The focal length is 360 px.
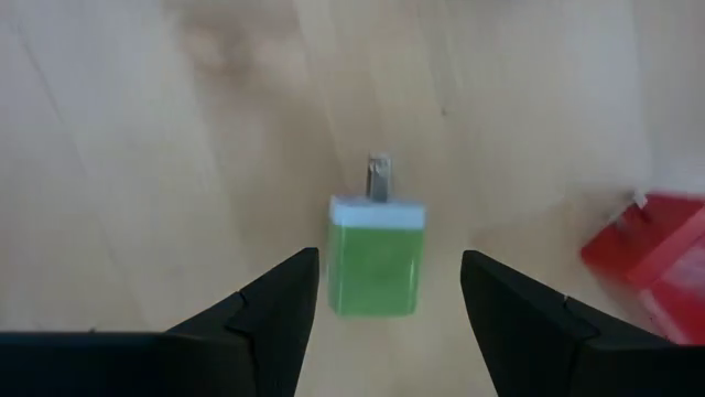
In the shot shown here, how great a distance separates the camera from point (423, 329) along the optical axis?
161mm

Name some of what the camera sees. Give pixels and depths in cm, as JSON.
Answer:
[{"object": "red block", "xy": [650, 265], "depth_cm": 14.2}]

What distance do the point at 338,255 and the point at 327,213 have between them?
2.7 centimetres

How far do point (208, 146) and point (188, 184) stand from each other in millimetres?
17

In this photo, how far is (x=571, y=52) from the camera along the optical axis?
153 millimetres

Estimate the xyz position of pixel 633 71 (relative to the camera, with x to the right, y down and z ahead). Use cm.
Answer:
(12.5, -5.9, 15.8)

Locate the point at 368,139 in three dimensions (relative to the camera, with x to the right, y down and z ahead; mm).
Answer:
(5, -26, 146)

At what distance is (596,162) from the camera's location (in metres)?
0.162

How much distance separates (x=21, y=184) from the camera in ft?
0.427

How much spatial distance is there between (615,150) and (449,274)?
3.75 inches

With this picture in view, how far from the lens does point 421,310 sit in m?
0.159

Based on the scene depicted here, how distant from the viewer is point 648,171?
166mm

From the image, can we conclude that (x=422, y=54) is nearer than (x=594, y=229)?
Yes

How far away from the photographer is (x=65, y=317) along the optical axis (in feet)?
0.454

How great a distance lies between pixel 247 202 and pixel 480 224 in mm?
100

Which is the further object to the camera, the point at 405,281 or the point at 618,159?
the point at 618,159

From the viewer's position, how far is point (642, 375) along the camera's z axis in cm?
4.6
